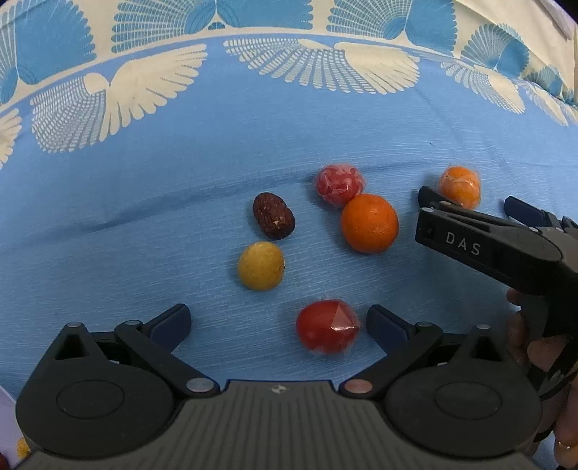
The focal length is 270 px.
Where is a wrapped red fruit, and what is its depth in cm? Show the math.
Position in the image: (327, 332)
Edge pixels: (328, 299), (328, 354)
Span in pixels = 354 - 299 = 55 px
Physical span: about 2.8 cm
Depth = focal length * physical span / span in pixels = 270 * 2.8 / 55 = 13.7 cm
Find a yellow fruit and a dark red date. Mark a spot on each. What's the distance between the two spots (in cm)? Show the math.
Yellow fruit: pixel (261, 266), depth: about 14.4 cm
Dark red date: pixel (274, 216), depth: about 16.2 cm
Difference in the image plane: about 2.9 cm
Depth difference = 16.2 - 14.4 = 1.8 cm
Distance = sqrt(difference in the image plane^2 + depth difference^2) = sqrt(2.9^2 + 1.8^2) = 3.4 cm
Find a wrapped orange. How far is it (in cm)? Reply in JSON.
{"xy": [460, 185], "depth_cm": 17.0}
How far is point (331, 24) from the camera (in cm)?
29.8
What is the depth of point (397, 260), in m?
0.165
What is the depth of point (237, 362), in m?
0.136
